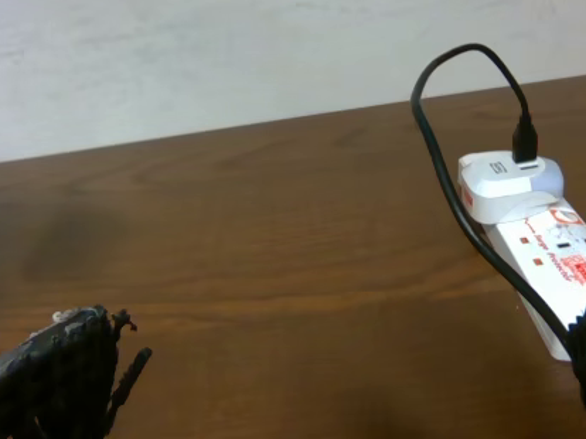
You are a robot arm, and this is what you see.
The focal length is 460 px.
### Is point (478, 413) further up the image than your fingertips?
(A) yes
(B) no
(B) no

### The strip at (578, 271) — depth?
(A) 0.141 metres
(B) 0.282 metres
(B) 0.282 metres

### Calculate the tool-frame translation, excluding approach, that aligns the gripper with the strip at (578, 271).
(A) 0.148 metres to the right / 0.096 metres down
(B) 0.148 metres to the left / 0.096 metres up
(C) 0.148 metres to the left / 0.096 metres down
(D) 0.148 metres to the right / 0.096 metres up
(A) 0.148 metres to the right / 0.096 metres down

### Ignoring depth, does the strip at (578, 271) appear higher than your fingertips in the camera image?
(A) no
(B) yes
(B) yes

